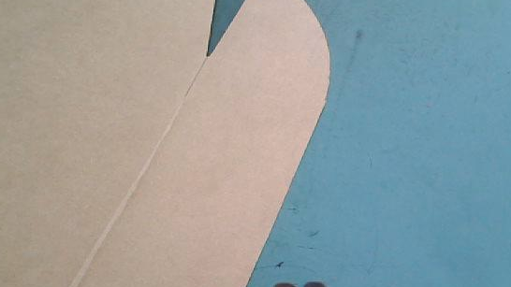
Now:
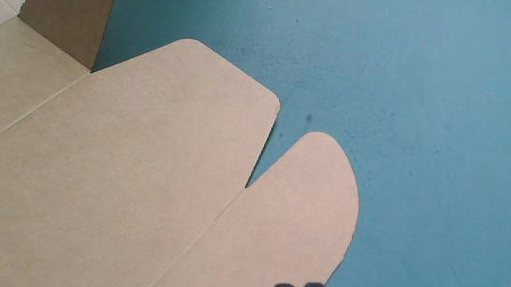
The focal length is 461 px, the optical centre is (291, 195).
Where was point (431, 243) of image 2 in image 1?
[496, 180]
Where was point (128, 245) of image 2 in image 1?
[162, 181]
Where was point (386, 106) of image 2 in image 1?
[450, 18]
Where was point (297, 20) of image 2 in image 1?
out of view
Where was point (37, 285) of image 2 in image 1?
[72, 222]
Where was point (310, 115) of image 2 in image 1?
[360, 31]
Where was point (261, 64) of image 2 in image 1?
out of view
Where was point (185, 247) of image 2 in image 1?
[222, 183]
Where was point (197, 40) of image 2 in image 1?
out of view
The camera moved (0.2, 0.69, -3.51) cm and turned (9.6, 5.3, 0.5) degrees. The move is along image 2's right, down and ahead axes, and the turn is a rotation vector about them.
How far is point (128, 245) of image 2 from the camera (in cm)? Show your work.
In image 1: (162, 181)
Lens distortion: small
With the camera's turn undone = (162, 181) rotated by (-9.6, -5.3, -0.5) degrees = (113, 261)
Parallax in y = 261 - 245 = 16 px
Pixels from centre = 261 - 195 = 66 px
Depth = (focal length * move down - pixels from centre * move ahead) / parallax = (461 * 0.69 - 66 * (-3.51)) / 16 = (318.09 - (-231.66)) / 16 = 549.75 / 16 = 34.4 cm
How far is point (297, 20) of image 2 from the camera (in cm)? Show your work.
In image 1: out of view, so can't triangulate
Estimated depth ≈ 53.1 cm
